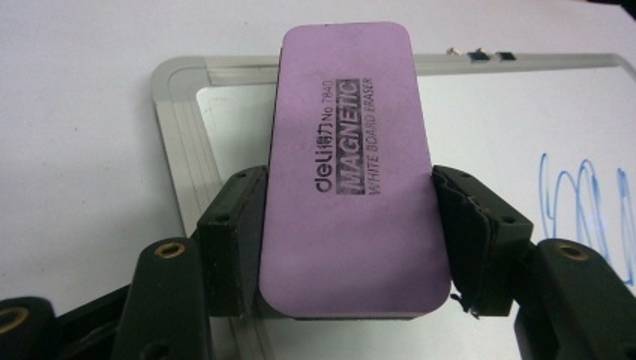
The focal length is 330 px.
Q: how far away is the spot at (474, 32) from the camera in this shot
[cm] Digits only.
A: 27.6
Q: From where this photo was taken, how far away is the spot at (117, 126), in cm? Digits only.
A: 13.5
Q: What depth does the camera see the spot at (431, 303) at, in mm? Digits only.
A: 77
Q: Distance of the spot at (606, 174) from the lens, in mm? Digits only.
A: 226
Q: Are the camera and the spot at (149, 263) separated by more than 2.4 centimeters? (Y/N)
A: Y.
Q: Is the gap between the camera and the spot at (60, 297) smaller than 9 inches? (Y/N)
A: Y.
